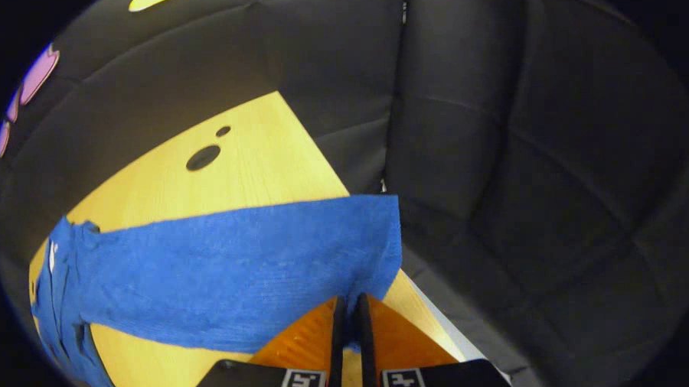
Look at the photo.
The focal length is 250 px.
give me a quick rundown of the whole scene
A blue piece of fabric is spread across a light wooden surface with a couple of dark oval holes in it. Orange-tipped gripper fingers with black-and-white markers come in from the bottom edge, right at the cloth. Dark, creased material surrounds the surface.
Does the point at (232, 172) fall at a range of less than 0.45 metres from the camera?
yep
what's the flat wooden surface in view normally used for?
Working on or putting things on
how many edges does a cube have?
12 edges
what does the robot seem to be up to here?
It seems to be handling a piece of blue cloth, maybe to fold or straighten it.
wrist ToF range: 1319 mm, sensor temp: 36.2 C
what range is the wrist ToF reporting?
The wrist ToF is reporting 1319 mm.
